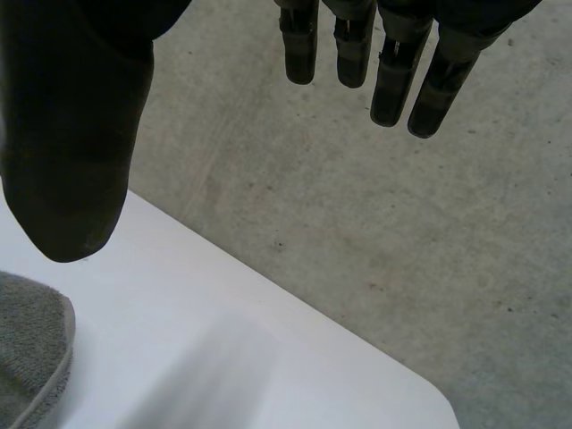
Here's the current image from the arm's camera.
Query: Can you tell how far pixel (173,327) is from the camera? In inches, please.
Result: 18 inches
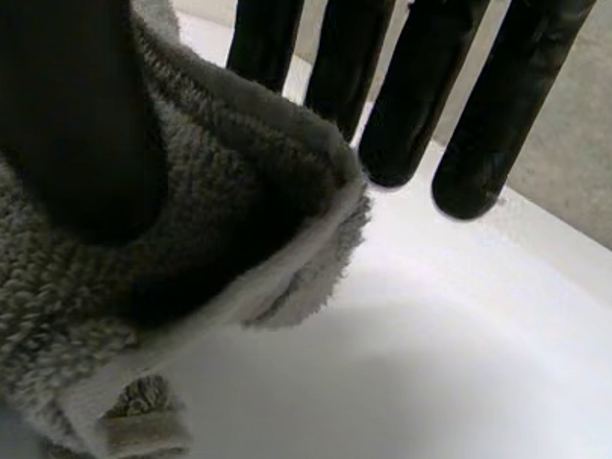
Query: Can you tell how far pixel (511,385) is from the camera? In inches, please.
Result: 9 inches
